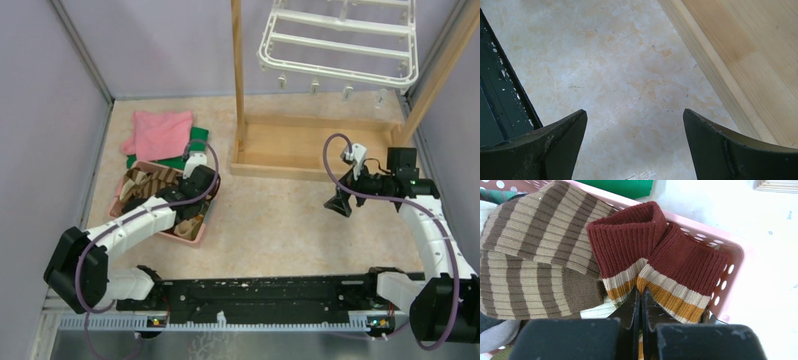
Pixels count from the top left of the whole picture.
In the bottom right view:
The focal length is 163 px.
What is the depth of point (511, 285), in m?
0.121
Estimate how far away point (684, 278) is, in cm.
13.1
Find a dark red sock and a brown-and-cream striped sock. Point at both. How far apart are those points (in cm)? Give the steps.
Dark red sock: pixel (660, 251), depth: about 12.3 cm
Brown-and-cream striped sock: pixel (536, 255), depth: about 11.2 cm
Gap across the image: about 8.8 cm
Depth gap = 12.3 - 11.2 = 1.1 cm
Total distance = sqrt(gap across the image^2 + depth gap^2) = sqrt(8.8^2 + 1.1^2) = 8.9 cm
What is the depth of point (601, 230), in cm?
10.6
